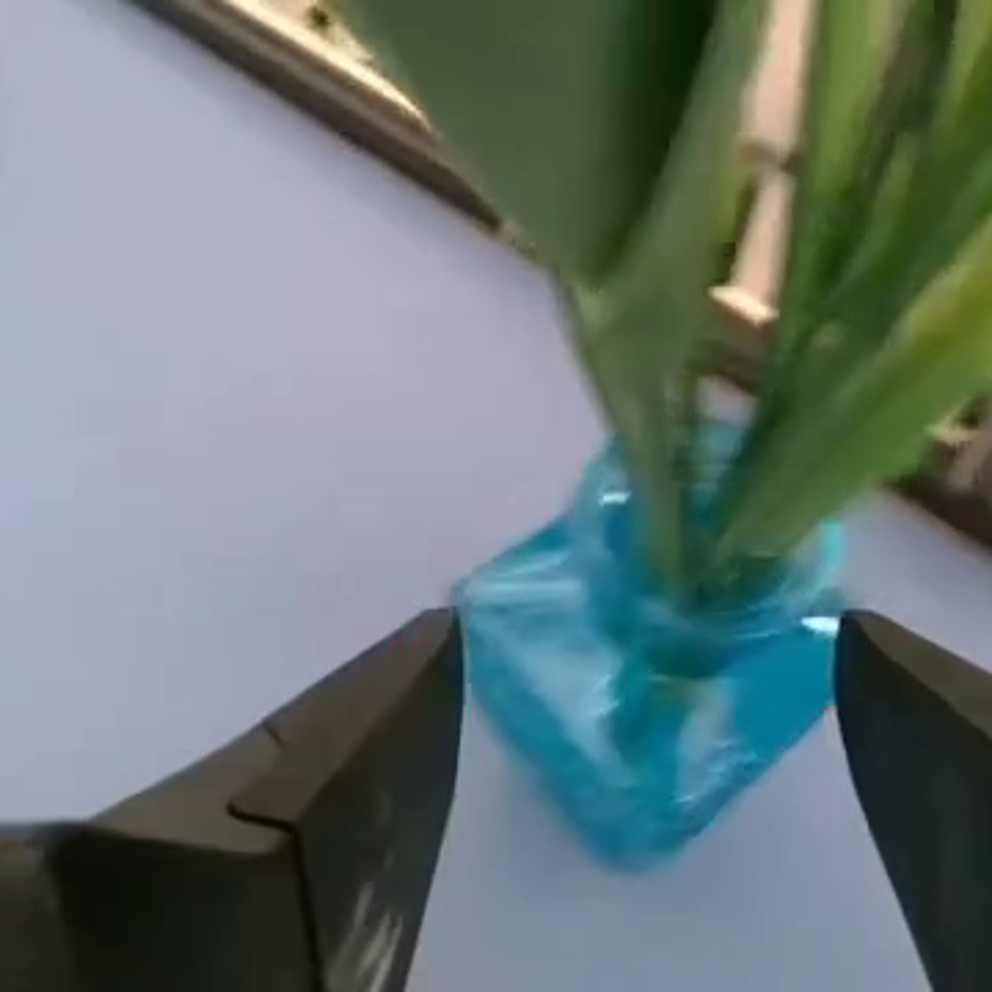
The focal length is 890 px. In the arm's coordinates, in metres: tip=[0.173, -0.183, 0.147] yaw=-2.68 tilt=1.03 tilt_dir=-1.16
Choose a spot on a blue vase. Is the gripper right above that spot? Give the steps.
Blue vase: pixel (648, 687)
Going straight down, the gripper lands at: (559, 927)
Error right in the picture ≈ 0.009 m
Error up in the picture ≈ 0.023 m
Picture right, in the arm's axes = (cos(yaw), sin(yaw)) = (cos(-2.68), sin(-2.68)) = (-0.895, -0.445)
Picture up, in the arm's axes = (-sin(yaw), cos(yaw)) = (0.445, -0.895)
Move = error right × picture right + error up × picture up = 0.009 × (-0.895, -0.445) + 0.023 × (0.445, -0.895) = (0.002, -0.025) m
New position = tip + move = (0.173, -0.183) + (0.002, -0.025) = (0.175, -0.208) m
Length of the move = √(0.002² + (-0.025)²) = 0.025 m
Lined up (within 0.02 m)? 0.025 ≥ 0.02, so no
